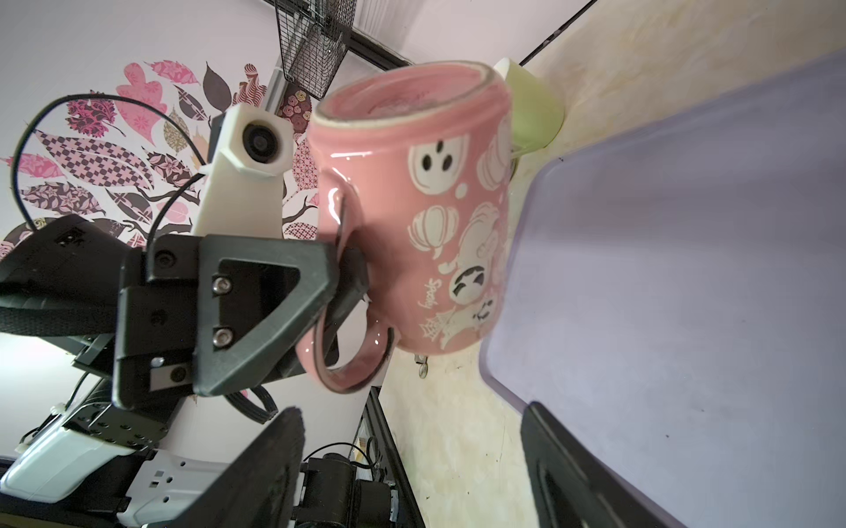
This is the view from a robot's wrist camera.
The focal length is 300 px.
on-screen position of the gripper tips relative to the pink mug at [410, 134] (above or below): Below.
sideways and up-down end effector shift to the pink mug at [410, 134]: 0 in to the left, 3 in up.
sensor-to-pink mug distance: 3 in.
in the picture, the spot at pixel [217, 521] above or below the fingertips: Below.
